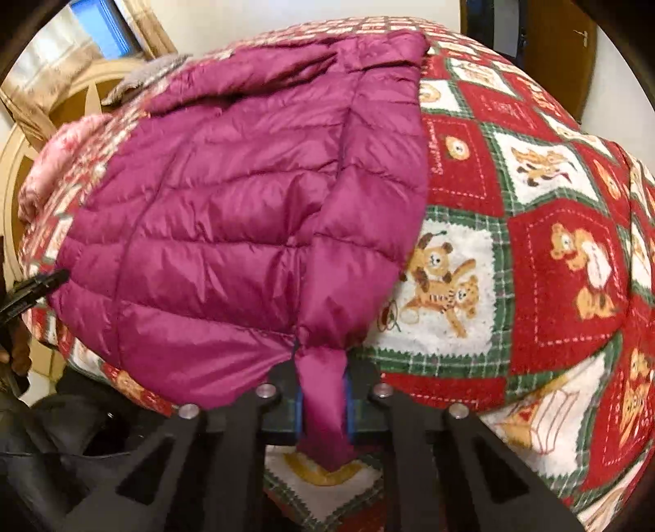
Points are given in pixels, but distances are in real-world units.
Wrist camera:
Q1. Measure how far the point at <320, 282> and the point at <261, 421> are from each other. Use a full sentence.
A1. The straight-line distance between the point at <320, 282> and the point at <261, 421> is 5.9 centimeters.

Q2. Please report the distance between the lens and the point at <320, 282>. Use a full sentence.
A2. The point at <320, 282> is at a depth of 10.4 centimeters.

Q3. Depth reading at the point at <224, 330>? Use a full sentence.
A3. The range from the camera to the point at <224, 330> is 13.1 centimeters.

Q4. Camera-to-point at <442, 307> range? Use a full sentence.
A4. The scene depth at the point at <442, 307> is 12.0 centimeters.

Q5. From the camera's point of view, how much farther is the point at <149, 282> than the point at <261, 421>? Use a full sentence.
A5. The point at <149, 282> is more remote from the camera than the point at <261, 421> by 7.5 centimeters.

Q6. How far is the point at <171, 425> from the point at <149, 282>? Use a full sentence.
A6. The segment joining the point at <171, 425> and the point at <149, 282> has a length of 11.8 centimeters.

